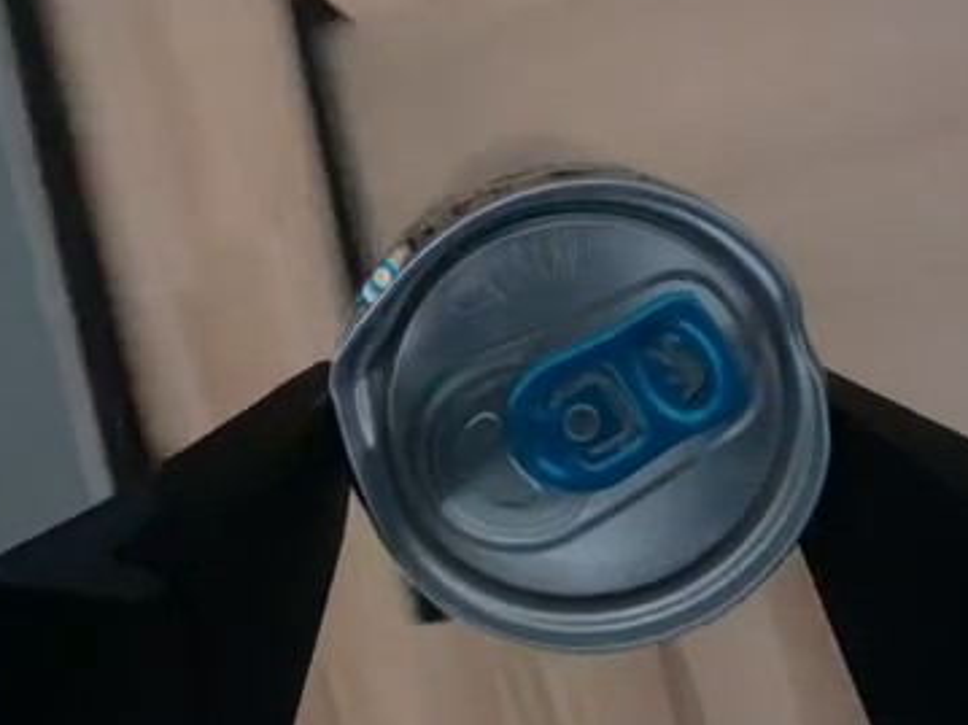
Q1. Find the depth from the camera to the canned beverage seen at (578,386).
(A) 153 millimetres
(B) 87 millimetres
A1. B

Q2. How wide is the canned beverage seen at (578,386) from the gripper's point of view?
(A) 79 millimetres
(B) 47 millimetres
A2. B

